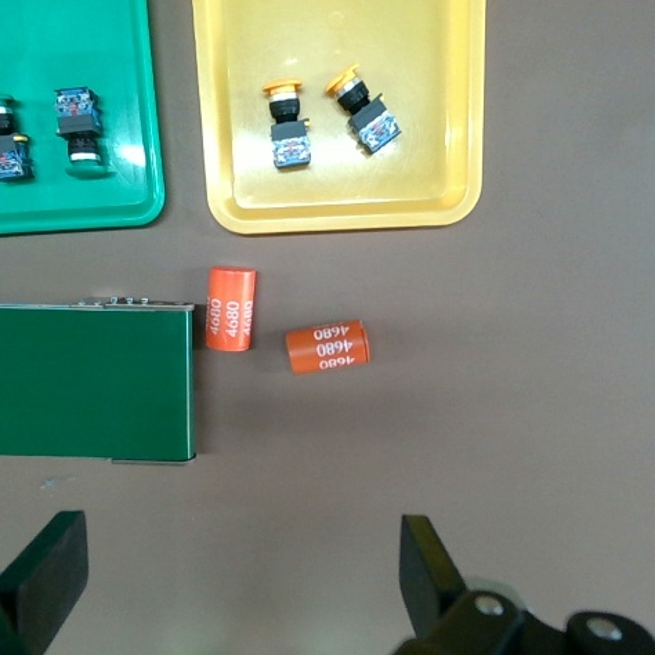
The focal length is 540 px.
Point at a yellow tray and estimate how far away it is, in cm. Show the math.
Location: (416, 49)
Endpoints: (202, 117), (482, 117)
Size in the image = 482 - 202 = 280 px
True size ≈ 26.7 cm
Distance = focal length · true size / size in the image = 540 · 26.7 / 280 = 51.5 cm
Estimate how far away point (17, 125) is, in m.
0.532
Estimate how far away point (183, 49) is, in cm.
51.5
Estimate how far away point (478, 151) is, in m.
0.509
